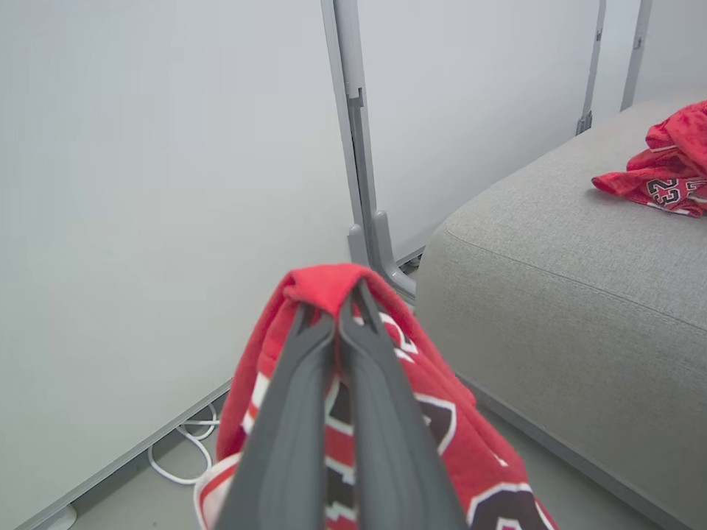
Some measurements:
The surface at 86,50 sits 38.9 cm from the camera.
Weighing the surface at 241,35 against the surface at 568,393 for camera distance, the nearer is the surface at 568,393.
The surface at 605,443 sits 39.8 cm from the camera.
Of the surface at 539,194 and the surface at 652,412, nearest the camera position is the surface at 652,412.
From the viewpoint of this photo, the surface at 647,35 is 109.5 cm away.
